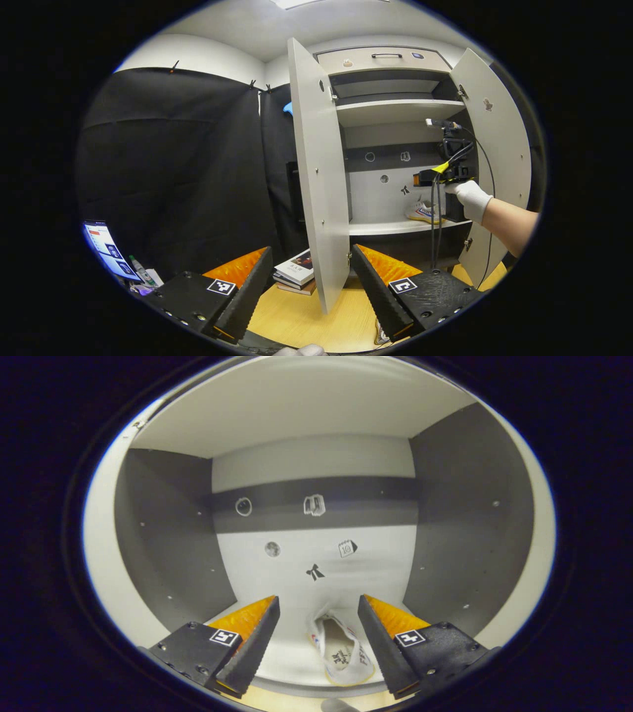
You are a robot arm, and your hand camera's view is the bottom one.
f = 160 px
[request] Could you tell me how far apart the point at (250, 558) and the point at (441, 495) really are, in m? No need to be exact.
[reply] The estimated distance from the point at (441, 495) to the point at (250, 558) is 0.45 meters.
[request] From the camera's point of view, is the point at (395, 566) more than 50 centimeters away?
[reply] no
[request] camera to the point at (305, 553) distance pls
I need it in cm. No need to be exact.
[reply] From where the picture was taken, the point at (305, 553) is about 36 centimeters away.
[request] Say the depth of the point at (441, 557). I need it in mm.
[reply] The range from the camera to the point at (441, 557) is 223 millimeters.
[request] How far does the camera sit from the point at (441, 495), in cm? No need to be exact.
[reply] In camera coordinates, the point at (441, 495) has a depth of 21 centimeters.
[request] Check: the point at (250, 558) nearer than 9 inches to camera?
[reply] no
